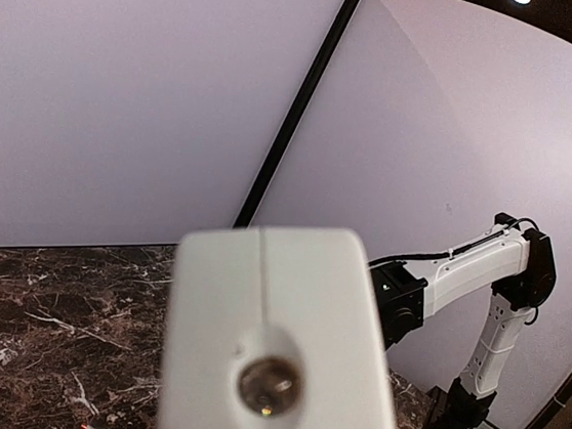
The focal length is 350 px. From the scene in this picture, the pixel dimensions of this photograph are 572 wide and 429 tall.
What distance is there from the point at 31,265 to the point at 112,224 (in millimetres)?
225

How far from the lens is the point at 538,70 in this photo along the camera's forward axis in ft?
2.19

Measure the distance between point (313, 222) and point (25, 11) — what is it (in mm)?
843

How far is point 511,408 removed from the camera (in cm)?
66.3

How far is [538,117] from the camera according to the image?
2.213 feet

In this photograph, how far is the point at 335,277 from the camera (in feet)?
0.24

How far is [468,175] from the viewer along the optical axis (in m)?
0.77

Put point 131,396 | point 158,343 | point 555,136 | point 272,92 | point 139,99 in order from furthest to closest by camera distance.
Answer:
point 272,92
point 555,136
point 139,99
point 158,343
point 131,396

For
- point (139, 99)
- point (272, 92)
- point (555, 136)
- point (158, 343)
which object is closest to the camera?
point (158, 343)

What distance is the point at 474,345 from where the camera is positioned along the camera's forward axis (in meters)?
0.74

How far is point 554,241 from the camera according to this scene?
2.146ft

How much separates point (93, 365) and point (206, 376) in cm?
43.6

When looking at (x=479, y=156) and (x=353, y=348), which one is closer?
(x=353, y=348)

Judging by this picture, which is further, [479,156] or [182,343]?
[479,156]

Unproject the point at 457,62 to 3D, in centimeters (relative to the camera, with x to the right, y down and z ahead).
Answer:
(44.7, -39.2, 78.1)

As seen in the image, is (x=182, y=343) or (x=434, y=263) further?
(x=434, y=263)

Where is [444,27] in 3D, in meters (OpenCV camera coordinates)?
(0.432, -0.505, 0.794)

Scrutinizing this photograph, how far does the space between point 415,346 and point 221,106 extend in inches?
29.84

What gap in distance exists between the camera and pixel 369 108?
91.2 cm

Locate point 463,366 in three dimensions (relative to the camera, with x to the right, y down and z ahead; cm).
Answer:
(44.9, 37.0, 74.4)

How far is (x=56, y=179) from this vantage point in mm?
541

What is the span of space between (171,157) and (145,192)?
0.10 meters

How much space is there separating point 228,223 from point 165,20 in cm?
62.3
